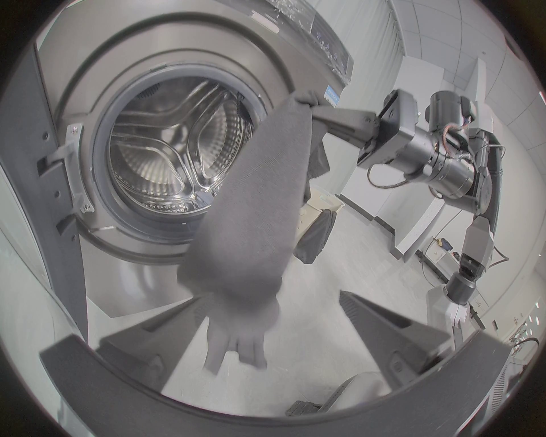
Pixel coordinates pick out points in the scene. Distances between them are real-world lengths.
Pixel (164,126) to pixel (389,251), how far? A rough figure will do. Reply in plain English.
That's roughly 220 cm.
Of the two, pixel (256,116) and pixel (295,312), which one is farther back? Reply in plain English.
Pixel (295,312), it's more distant.
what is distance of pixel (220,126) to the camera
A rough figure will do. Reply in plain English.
It's 46 cm away.
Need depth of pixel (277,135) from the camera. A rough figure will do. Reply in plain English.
About 13 cm from the camera.
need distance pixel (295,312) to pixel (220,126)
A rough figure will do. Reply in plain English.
It's about 80 cm.
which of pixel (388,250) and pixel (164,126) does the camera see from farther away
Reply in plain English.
Pixel (388,250) lies farther out.
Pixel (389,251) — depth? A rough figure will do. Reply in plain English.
The depth is 148 cm.
